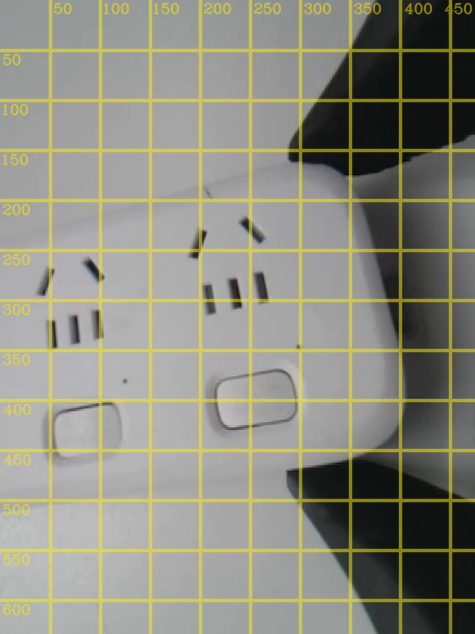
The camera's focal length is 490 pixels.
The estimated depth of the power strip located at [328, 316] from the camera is 95 mm.
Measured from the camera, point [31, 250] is 116 mm away.
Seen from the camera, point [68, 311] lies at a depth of 110 mm.
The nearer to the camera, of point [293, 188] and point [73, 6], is point [293, 188].
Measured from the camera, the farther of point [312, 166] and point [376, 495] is point [312, 166].
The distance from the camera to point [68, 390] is 107 mm.
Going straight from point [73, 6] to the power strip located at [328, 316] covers 154 mm.
